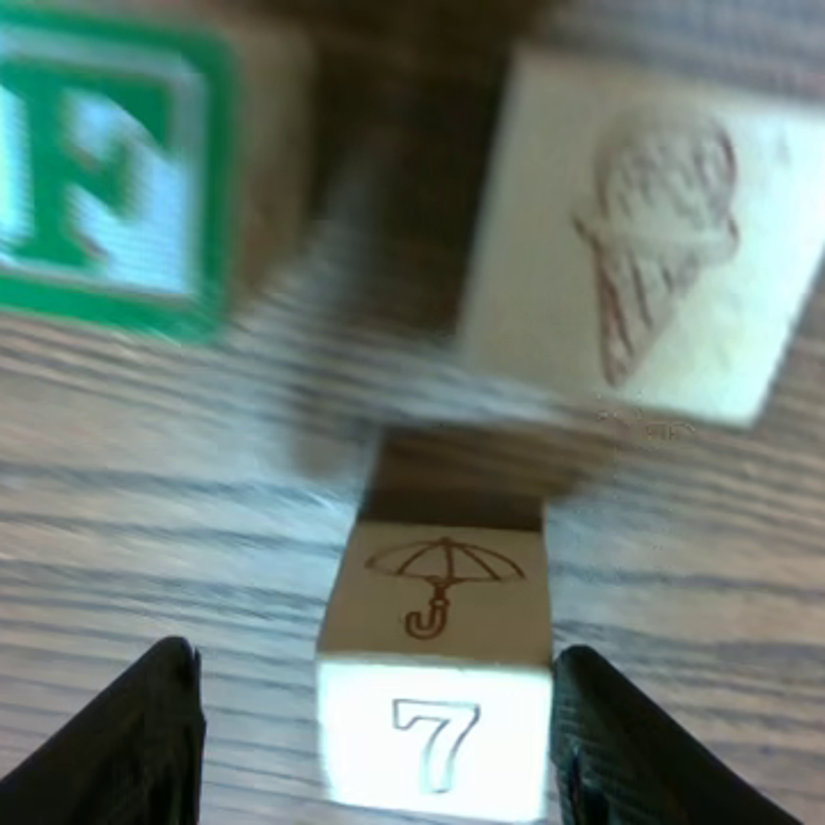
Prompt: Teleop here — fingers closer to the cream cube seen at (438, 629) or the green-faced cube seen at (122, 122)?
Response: The cream cube

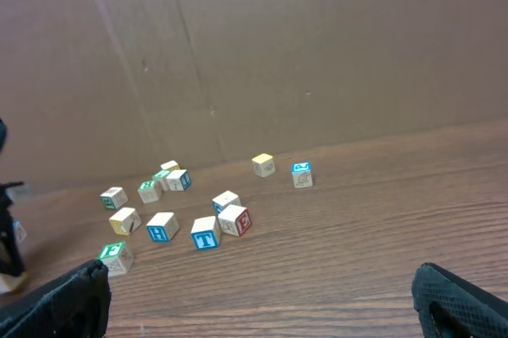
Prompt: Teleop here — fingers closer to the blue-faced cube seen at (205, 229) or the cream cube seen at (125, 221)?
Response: The blue-faced cube

